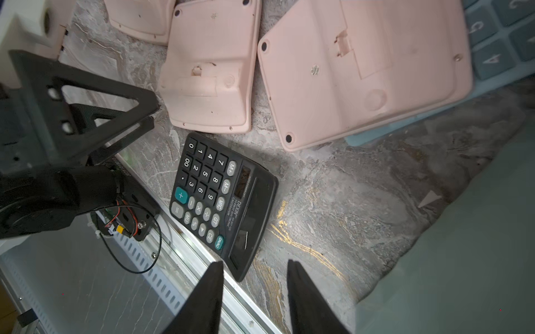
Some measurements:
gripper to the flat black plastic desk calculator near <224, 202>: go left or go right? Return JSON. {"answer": "left"}
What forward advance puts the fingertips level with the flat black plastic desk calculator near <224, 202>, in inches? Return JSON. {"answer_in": 4.6}
